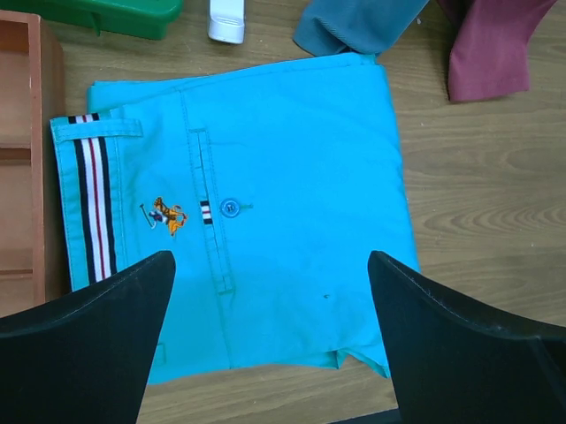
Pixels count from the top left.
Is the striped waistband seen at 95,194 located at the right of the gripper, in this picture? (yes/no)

no

